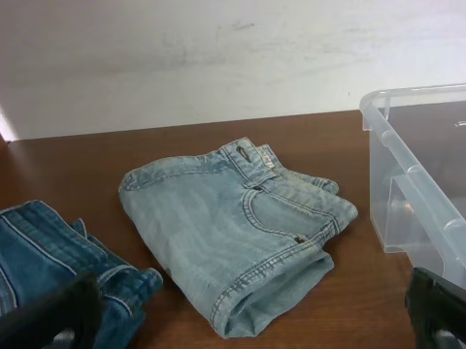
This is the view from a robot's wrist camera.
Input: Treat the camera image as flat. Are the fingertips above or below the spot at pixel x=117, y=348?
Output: above
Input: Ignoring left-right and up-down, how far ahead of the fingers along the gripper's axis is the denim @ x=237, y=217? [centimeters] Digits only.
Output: 21.0
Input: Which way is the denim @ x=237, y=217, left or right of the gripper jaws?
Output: left
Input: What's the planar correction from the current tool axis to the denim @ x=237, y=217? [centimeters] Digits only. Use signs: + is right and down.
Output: (-2.0, 11.5)
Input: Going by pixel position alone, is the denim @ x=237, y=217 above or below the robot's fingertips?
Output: above
